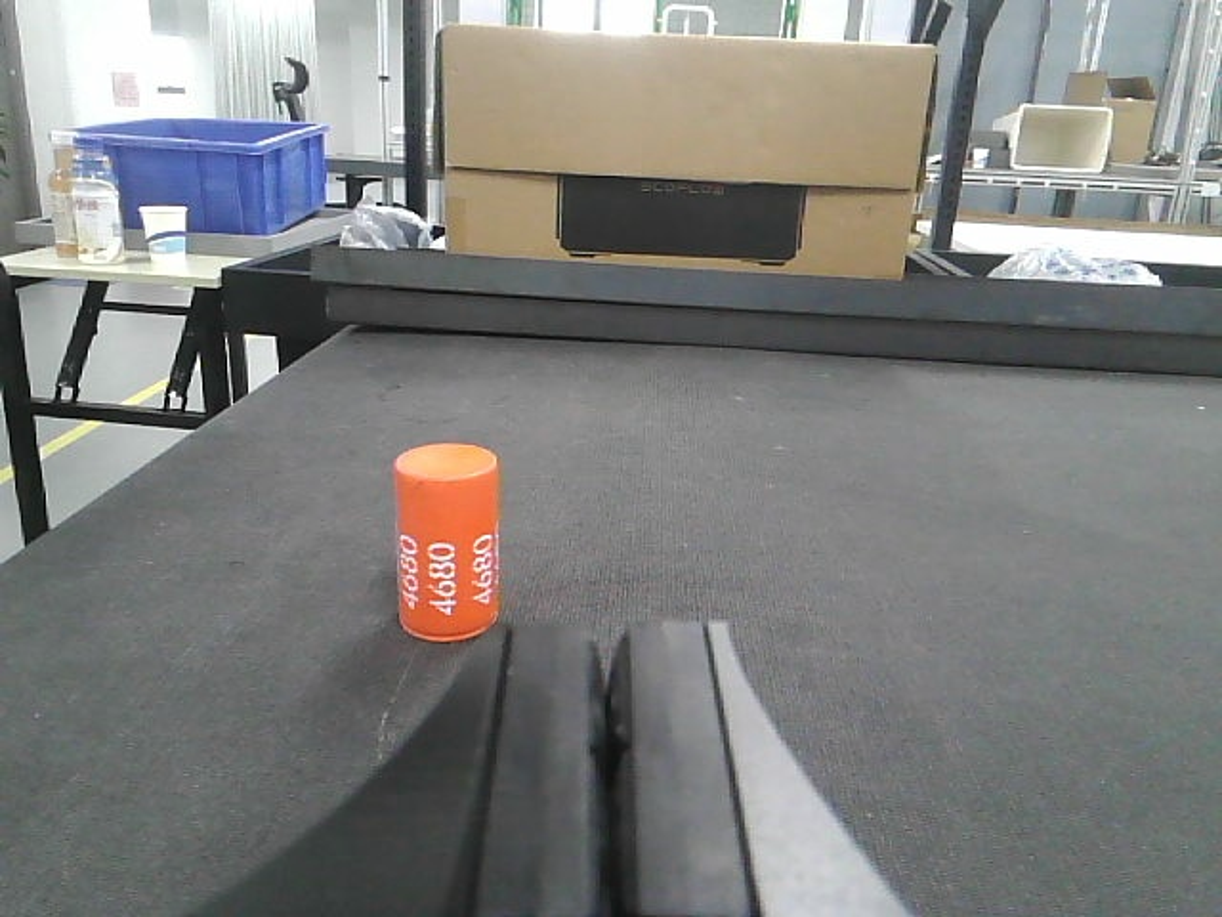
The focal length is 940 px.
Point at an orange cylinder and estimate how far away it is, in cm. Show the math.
Position in the image: (447, 541)
Edges: (446, 444), (446, 640)
Size in the image = 640 - 444 = 196 px
Physical size ~ 8.7 cm
Depth = focal length * physical size / size in the image = 940 * 8.7 / 196 = 41.7 cm
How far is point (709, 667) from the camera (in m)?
0.098
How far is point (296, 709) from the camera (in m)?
0.374
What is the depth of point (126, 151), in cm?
144.5
